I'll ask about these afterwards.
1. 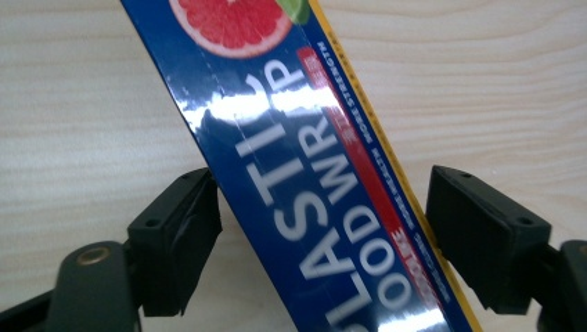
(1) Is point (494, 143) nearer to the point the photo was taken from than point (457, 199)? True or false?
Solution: false
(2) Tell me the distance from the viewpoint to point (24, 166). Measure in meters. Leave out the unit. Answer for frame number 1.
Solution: 0.111
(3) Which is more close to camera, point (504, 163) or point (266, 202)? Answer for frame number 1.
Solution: point (266, 202)
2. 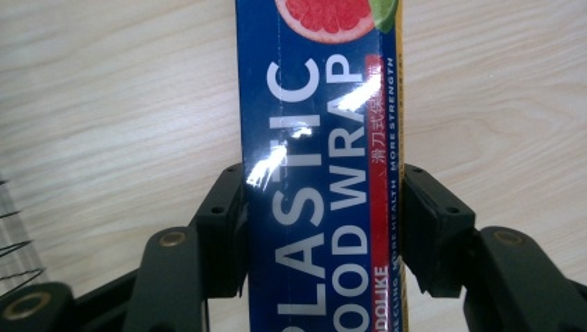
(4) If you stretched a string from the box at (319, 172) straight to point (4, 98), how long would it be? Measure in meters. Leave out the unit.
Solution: 0.182
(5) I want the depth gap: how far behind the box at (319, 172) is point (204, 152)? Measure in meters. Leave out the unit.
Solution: 0.089
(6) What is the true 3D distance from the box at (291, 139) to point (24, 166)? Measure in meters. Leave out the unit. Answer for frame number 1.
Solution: 0.108
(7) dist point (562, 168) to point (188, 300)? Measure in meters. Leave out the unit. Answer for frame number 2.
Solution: 0.253
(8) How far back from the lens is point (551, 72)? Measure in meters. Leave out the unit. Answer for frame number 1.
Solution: 0.178
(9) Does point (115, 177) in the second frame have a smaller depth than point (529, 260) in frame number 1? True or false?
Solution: false
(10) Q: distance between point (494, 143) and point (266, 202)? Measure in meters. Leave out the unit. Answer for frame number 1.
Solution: 0.152
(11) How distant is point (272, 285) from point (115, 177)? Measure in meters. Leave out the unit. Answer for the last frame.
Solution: 0.130
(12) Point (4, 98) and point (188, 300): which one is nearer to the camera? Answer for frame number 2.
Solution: point (188, 300)
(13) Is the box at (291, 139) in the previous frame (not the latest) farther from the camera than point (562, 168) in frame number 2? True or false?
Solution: false
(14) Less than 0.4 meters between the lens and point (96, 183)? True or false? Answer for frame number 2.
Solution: true
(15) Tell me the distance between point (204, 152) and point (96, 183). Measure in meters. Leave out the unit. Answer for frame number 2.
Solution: 0.063
